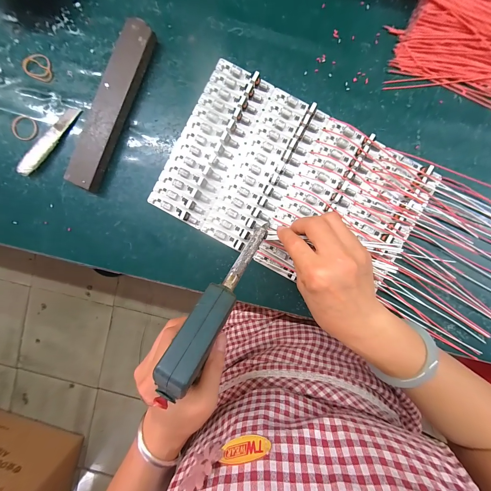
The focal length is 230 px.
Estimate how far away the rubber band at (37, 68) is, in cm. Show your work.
Endpoints: (22, 68), (52, 68)
Physical span ≈ 3.7 cm
Span in the image = 52 − 22 = 30 px
Depth = focal length × physical span / span in the image = 230 × 3.7 / 30 = 28.4 cm
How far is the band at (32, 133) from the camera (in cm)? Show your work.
Endpoints: (11, 128), (38, 128)
Physical span ≈ 3.4 cm
Span in the image = 38 − 11 = 27 px
Depth = focal length × physical span / span in the image = 230 × 3.4 / 27 = 29.0 cm
